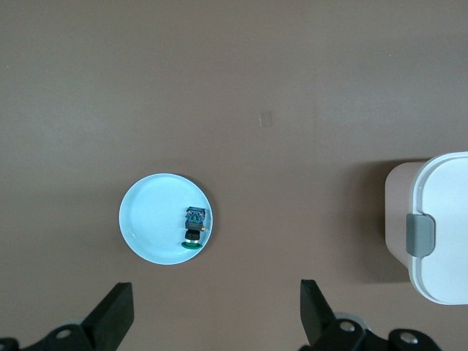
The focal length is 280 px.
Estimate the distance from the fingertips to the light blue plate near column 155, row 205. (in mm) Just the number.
434
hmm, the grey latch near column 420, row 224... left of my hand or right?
right
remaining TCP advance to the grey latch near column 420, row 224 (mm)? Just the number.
248
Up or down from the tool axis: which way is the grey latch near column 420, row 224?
down
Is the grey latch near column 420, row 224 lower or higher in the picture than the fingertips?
higher
